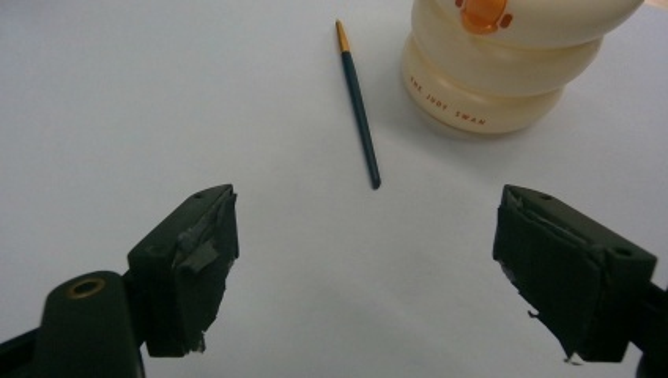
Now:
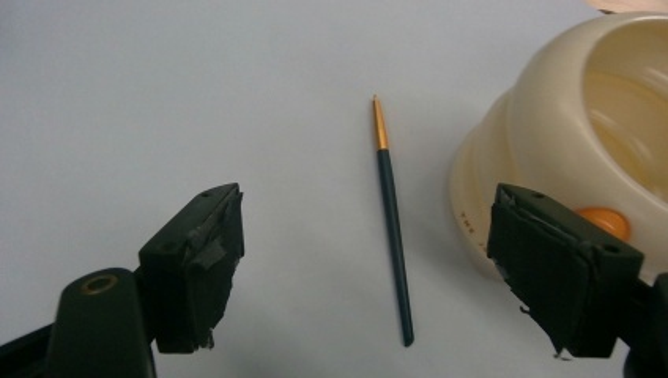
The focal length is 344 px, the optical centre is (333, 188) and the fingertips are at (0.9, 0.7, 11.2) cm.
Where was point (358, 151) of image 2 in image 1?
[326, 60]
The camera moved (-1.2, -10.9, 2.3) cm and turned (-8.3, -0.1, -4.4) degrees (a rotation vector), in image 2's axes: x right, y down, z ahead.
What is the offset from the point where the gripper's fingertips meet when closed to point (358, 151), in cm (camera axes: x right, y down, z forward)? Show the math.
In image 1: (326, 60)
Lens distortion: small
Without the rotation = (326, 60) rotated by (8.3, 0.1, 4.4) degrees = (339, -1)
Shift in y = -1 - 151 = -152 px
Pixels from centre = -1 - 188 = -189 px
Depth = (focal length · move down - pixels from centre · move ahead) / shift = (344 · (-10.9) - (-189) · 2.3) / (-152) = (-3749.6 - (-434.7)) / (-152) = -3314.9 / (-152) = 21.8 cm
Right of the camera = (x - centre x) · depth / focal length = (358 - 333) · 21.8 / 344 = 1.6 cm
Down from the camera = (y - centre y) · depth / focal length = (151 - 188) · 21.8 / 344 = -2.3 cm
Offset = (right, down, depth) - fingertips = (1.6, -2.3, 21.8) - (0.9, 0.7, 11.2) = (0.7, -3.0, 10.6) cm
Between the fingers? no
